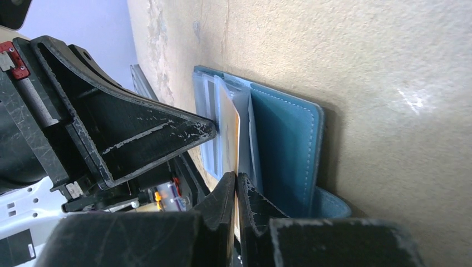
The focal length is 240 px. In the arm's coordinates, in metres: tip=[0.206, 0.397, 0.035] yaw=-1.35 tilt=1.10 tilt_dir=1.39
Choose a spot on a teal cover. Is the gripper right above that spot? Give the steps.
Teal cover: pixel (284, 151)
Spot straight below the gripper: (260, 171)
Offset right in the image ≈ 0.020 m
Offset up in the image ≈ 0.025 m
Image right, in the arm's axes = (cos(yaw), sin(yaw)) = (cos(-1.35), sin(-1.35)) = (0.219, -0.976)
Image up, in the arm's axes = (-sin(yaw), cos(yaw)) = (0.976, 0.219)
Move = offset right × image right + offset up × image up = 0.020 × (0.219, -0.976) + 0.025 × (0.976, 0.219) = (0.029, -0.014) m
New position = tip + move = (0.206, 0.397) + (0.029, -0.014) = (0.235, 0.383) m
Distance to move = √(0.029² + (-0.014)²) = 0.032 m
Lined up (within 0.02 m)? 0.032 ≥ 0.02, so no
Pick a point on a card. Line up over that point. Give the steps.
Card: pixel (228, 128)
Spot straight below the gripper: (260, 171)
Offset right in the image ≈ -0.023 m
Offset up in the image ≈ 0.024 m
Image right, in the arm's axes = (cos(yaw), sin(yaw)) = (cos(-1.35), sin(-1.35)) = (0.219, -0.976)
Image up, in the arm's axes = (-sin(yaw), cos(yaw)) = (0.976, 0.219)
Move = offset right × image right + offset up × image up = -0.023 × (0.219, -0.976) + 0.024 × (0.976, 0.219) = (0.018, 0.028) m
New position = tip + move = (0.206, 0.397) + (0.018, 0.028) = (0.224, 0.425) m
Distance to move = √(0.018² + 0.028²) = 0.033 m
Lined up to begin with (within 0.02 m)? 0.033 ≥ 0.02, so no
